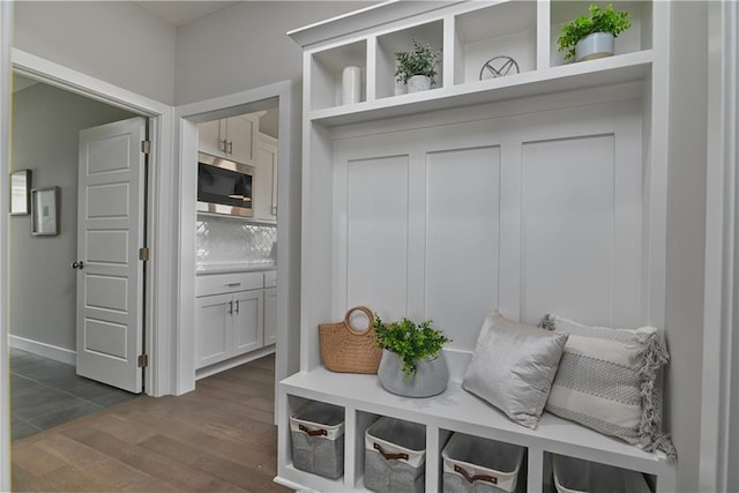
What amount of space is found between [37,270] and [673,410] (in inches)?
197

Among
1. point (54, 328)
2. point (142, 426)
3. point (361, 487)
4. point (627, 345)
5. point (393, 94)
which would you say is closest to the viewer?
point (627, 345)

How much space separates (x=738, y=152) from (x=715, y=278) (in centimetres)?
24

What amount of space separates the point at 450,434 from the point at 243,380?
209 centimetres

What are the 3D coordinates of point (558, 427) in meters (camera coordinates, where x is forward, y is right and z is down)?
(1.28, 0.66, 0.64)

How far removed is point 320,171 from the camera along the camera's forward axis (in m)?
1.91

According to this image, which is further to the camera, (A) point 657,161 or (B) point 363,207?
(B) point 363,207

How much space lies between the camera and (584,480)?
1.42 m

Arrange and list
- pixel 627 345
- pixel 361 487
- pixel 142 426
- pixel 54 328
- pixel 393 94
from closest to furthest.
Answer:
pixel 627 345, pixel 361 487, pixel 393 94, pixel 142 426, pixel 54 328

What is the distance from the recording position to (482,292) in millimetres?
1685

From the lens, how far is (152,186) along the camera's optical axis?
8.86ft

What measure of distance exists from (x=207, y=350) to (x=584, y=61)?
315 cm

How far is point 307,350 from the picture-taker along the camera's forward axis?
6.00ft

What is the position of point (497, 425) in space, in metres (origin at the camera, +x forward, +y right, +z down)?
(1.30, 0.45, 0.64)

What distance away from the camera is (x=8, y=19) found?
0.55 m

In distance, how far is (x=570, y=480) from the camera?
1415 millimetres

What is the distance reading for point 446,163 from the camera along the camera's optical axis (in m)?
1.77

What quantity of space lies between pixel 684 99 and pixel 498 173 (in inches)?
27.0

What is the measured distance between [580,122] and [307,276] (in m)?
1.40

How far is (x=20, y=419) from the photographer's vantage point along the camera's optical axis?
2.31 m

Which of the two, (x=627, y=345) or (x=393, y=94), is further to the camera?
(x=393, y=94)

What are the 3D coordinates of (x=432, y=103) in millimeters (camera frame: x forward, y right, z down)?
(1646, 283, -644)
